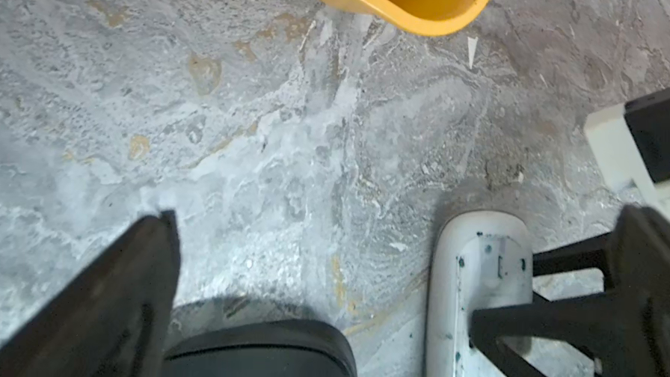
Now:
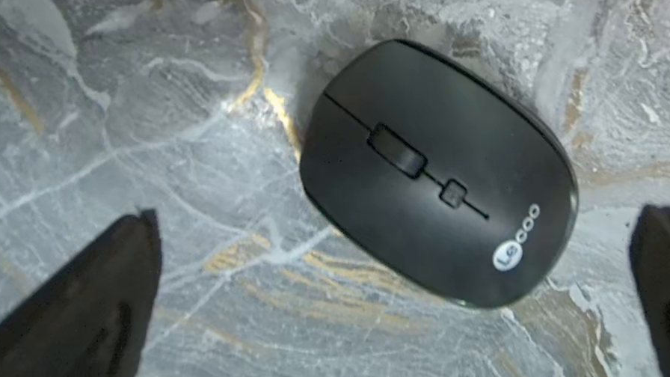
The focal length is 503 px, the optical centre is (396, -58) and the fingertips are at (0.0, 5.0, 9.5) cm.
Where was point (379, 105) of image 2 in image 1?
out of view
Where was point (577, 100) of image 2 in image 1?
[341, 276]
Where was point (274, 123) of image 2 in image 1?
out of view
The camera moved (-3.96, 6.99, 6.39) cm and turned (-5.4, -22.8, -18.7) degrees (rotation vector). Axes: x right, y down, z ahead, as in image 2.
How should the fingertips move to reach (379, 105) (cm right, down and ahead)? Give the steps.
Same point in image 1: out of view, so can't triangulate
Estimated depth ≈ 14.0 cm
Right of the camera ≈ -0.5 cm
Down from the camera ≈ 4.2 cm
Offset = (right, down, depth) - fingertips = (-0.5, 4.2, 14.0) - (0.0, 5.0, 9.5) = (-0.5, -0.8, 4.5) cm
Between the fingers? no
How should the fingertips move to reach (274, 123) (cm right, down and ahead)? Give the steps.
Same point in image 1: out of view, so can't triangulate
Estimated depth ≈ 15.1 cm
Right of the camera ≈ -3.6 cm
Down from the camera ≈ 5.1 cm
Offset = (right, down, depth) - fingertips = (-3.6, 5.1, 15.1) - (0.0, 5.0, 9.5) = (-3.6, 0.1, 5.6) cm
Between the fingers? no
